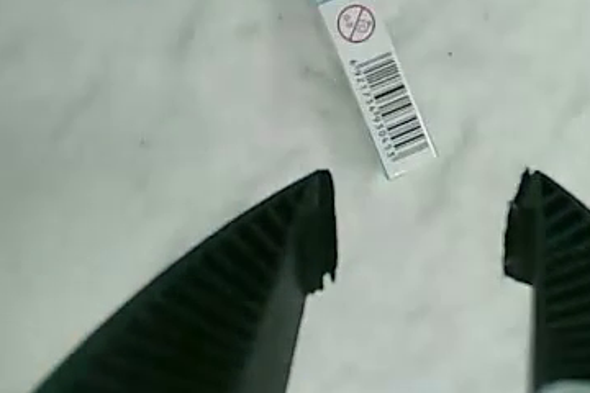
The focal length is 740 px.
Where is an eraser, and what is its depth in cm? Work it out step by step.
Location: (372, 72)
Endpoints: (347, 76), (397, 55)
Apparent size = √((397 − 347)² + (76 − 55)²) = 54 px
Actual size ≈ 1.5 cm
Depth = focal length × actual size ÷ apparent size = 740 × 1.5 ÷ 54 = 20.6 cm
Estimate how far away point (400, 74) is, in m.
0.20
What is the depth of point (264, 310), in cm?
9.9
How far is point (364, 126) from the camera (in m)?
0.21
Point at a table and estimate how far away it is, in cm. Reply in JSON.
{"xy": [84, 27], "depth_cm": 19.9}
